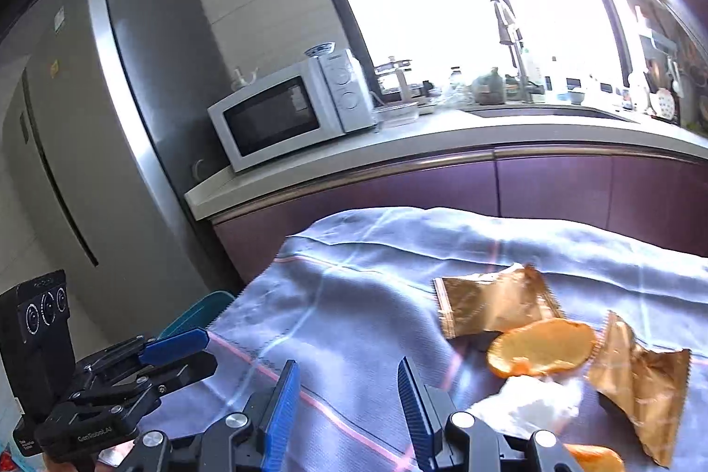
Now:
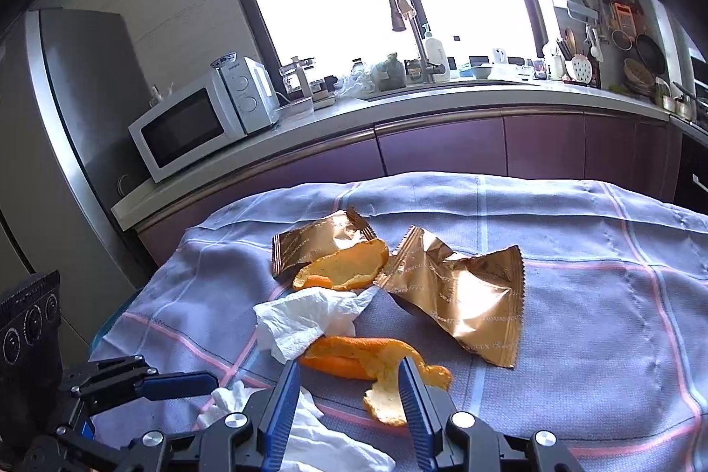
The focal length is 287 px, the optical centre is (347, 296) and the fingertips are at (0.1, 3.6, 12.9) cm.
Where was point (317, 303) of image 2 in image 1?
[546, 407]
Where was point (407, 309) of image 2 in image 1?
[607, 408]
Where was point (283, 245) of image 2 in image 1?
[452, 297]
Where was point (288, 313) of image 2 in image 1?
[518, 419]
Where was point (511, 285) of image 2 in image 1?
[677, 386]
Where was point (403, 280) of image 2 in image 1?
[609, 378]
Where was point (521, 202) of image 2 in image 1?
[670, 282]
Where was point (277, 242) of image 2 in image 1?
[441, 290]
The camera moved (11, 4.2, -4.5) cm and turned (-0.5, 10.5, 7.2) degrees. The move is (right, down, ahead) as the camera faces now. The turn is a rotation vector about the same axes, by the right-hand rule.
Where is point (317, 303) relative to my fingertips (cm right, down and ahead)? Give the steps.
Same point in image 1: (546, 407)
Lens distortion: too large to triangulate
Depth by eye ≈ 18.2 cm
Right of the camera = (x - centre x) · depth / focal length = (317 - 347) · 18.2 / 287 = -1.9 cm
Down from the camera = (y - centre y) · depth / focal length = (303 - 296) · 18.2 / 287 = 0.4 cm
Offset = (right, down, depth) - fingertips = (-1.9, 0.4, 18.2) - (0.1, 3.6, 12.9) = (-2.0, -3.2, 5.3) cm
Would the fingertips close on that exact spot? no
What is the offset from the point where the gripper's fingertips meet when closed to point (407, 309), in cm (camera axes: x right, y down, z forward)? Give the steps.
Same point in image 1: (607, 408)
Lens distortion: too large to triangulate
Depth by eye ≈ 18.7 cm
Right of the camera = (x - centre x) · depth / focal length = (407 - 347) · 18.7 / 287 = 3.9 cm
Down from the camera = (y - centre y) · depth / focal length = (309 - 296) · 18.7 / 287 = 0.8 cm
Offset = (right, down, depth) - fingertips = (3.9, 0.8, 18.7) - (0.1, 3.6, 12.9) = (3.8, -2.8, 5.8) cm
Would the fingertips close on that exact spot? no
